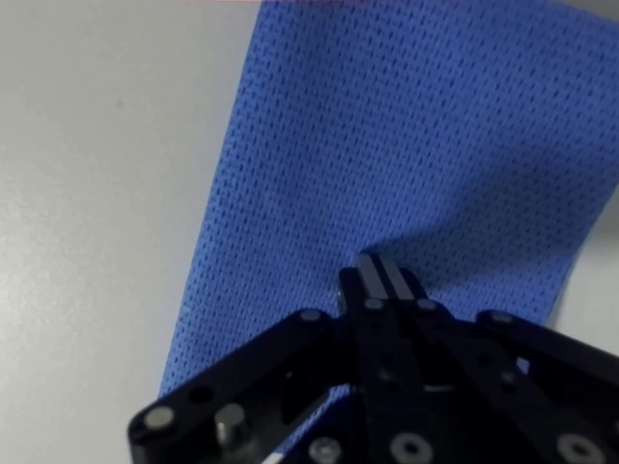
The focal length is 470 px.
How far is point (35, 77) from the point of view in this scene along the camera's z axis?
164 mm

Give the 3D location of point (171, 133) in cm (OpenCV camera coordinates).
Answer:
(-5.0, -3.6, 17.0)

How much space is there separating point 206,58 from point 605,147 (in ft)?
0.464

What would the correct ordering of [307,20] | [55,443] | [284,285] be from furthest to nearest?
[55,443], [284,285], [307,20]

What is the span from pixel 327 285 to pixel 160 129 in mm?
84

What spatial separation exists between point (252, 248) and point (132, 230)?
0.048 meters

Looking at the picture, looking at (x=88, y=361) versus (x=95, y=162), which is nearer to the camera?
(x=95, y=162)

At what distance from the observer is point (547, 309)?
0.187m

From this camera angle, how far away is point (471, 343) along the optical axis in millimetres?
109

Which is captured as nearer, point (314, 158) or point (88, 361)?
point (314, 158)

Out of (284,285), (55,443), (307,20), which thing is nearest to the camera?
(307,20)

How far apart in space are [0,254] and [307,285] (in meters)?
0.121

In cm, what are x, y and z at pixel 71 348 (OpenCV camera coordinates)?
(-10.0, 4.9, 19.5)

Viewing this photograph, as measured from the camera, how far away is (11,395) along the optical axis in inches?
7.89

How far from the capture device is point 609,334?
19.7 cm

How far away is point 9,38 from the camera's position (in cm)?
16.0

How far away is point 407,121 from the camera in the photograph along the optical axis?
0.163 metres

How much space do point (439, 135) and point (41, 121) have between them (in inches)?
5.57

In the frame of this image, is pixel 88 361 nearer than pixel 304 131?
No

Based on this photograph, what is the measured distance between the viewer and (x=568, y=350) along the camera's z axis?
0.115 metres

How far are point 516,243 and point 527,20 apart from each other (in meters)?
0.076

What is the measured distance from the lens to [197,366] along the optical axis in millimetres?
189

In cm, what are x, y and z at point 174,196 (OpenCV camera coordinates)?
(-5.1, -1.4, 17.7)
